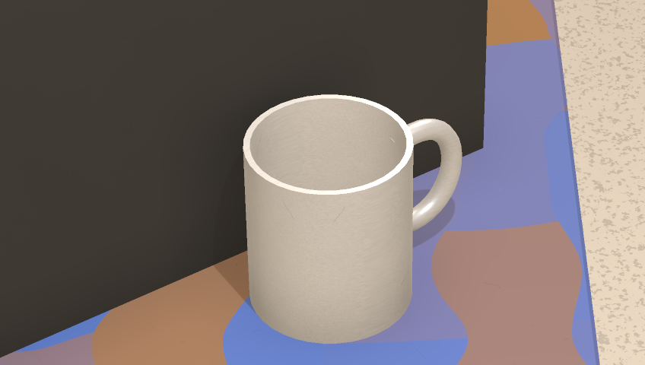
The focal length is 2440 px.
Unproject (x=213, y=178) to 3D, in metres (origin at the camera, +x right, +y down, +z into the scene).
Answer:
(-0.051, -0.002, 1.131)

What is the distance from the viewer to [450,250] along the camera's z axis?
1.17m

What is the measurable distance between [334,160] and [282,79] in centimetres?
4.7

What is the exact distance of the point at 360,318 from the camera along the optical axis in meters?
1.11

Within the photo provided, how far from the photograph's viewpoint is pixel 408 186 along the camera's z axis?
42.96 inches

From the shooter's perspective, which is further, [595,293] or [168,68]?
[595,293]

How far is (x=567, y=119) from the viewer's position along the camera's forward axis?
4.112 ft

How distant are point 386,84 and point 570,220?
0.11 meters

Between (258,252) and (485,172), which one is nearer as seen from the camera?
(258,252)

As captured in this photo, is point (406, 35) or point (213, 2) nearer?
point (213, 2)

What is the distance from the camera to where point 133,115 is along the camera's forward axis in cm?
108.2

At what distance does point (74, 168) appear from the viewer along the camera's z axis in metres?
1.08

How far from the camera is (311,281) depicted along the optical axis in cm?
109.3

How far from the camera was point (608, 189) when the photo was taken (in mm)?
2358

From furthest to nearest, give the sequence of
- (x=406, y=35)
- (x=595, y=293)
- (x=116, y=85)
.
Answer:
(x=595, y=293) → (x=406, y=35) → (x=116, y=85)

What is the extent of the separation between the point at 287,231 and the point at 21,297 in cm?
12.5

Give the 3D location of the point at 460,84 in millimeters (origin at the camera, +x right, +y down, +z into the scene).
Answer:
(68, -48, 1199)

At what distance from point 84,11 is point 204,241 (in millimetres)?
158

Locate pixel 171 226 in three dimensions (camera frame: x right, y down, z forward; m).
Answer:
(-0.070, 0.020, 1.131)

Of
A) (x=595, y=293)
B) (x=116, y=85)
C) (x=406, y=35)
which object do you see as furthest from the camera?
(x=595, y=293)

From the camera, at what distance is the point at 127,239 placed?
1.12 metres

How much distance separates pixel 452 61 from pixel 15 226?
0.793ft

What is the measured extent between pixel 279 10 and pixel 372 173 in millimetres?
93
